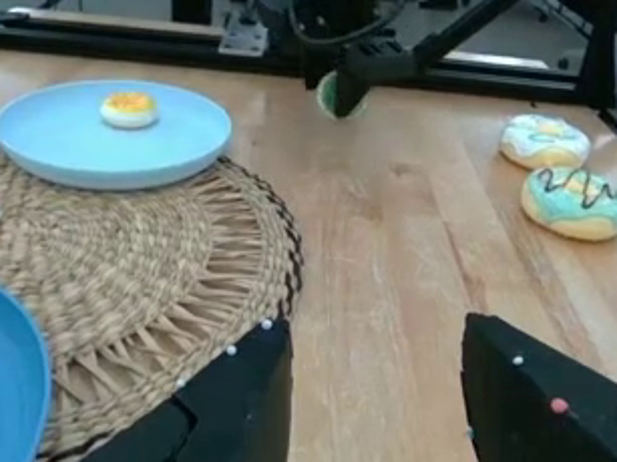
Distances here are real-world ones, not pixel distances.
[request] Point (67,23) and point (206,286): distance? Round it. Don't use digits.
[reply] fifty-three centimetres
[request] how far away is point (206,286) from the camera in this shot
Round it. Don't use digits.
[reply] thirty-nine centimetres
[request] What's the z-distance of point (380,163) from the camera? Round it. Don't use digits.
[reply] fifty-seven centimetres
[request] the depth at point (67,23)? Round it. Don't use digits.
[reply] seventy-seven centimetres
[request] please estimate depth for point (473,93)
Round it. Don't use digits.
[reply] seventy-five centimetres
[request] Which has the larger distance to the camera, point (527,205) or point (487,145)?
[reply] point (487,145)
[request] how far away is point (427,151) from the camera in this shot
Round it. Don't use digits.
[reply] sixty centimetres
